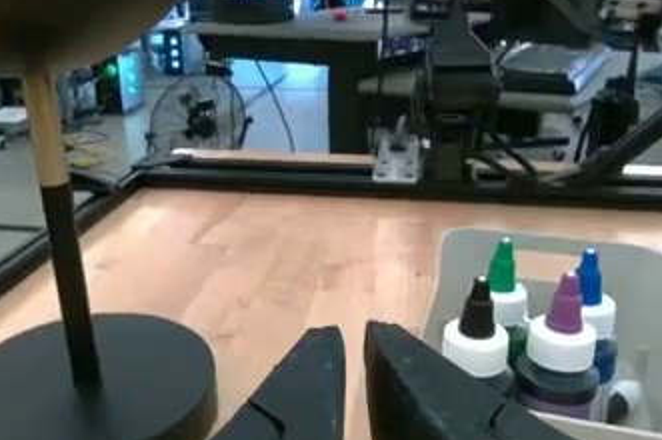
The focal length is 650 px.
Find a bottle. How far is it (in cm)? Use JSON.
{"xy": [555, 369], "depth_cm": 26.9}
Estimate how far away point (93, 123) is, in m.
4.467
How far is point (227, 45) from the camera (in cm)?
125.3
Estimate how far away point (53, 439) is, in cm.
32.2
